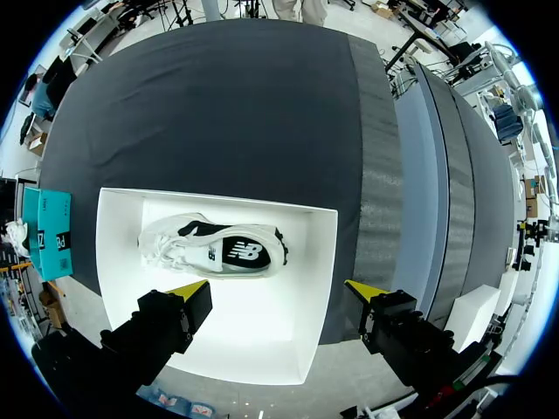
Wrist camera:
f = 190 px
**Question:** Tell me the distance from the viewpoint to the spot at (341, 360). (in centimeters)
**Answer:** 36.8

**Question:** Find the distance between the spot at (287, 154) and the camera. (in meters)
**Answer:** 0.362

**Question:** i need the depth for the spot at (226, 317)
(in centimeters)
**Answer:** 34.3

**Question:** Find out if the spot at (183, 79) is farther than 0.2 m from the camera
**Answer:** Yes.

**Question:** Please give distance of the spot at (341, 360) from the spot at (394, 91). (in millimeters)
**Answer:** 2010

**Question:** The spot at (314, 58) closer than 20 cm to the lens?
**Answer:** No.

